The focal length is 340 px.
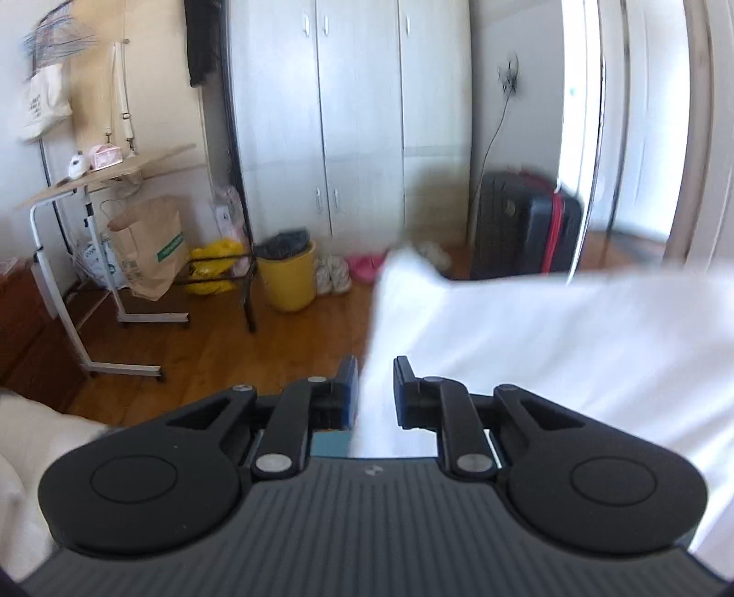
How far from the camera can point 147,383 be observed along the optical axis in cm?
97.0

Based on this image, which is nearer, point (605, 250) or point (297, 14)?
point (297, 14)

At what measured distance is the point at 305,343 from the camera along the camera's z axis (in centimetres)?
117.4

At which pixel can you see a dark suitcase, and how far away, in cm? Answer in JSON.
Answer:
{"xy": [523, 225], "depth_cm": 84.4}

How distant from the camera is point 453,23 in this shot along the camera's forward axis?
1.206 m

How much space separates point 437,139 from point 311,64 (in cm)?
67.1

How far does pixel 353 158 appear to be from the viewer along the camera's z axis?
4.710 ft

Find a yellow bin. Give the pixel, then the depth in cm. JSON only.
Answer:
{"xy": [289, 280], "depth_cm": 123.5}

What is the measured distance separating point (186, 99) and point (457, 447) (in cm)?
166.8

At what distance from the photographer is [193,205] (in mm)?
1430

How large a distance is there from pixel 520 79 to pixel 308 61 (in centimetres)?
83.9

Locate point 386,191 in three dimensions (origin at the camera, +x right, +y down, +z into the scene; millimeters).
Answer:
(63, -435, 1550)

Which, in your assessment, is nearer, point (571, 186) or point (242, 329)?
point (571, 186)

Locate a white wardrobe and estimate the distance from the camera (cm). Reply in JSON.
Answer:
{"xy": [348, 115], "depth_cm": 133.1}

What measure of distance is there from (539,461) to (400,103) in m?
1.550

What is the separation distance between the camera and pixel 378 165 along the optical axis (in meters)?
1.480

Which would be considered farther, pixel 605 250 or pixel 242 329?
pixel 605 250

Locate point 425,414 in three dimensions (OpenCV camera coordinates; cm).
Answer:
(1.5, 3.8, 9.5)

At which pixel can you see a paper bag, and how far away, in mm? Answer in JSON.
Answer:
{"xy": [151, 243], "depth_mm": 1101}

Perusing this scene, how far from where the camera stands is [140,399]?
903 mm

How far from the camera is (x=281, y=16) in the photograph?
1.032 meters

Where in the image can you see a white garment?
(527, 330)

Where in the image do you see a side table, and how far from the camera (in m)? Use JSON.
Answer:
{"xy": [105, 174], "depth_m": 0.680}
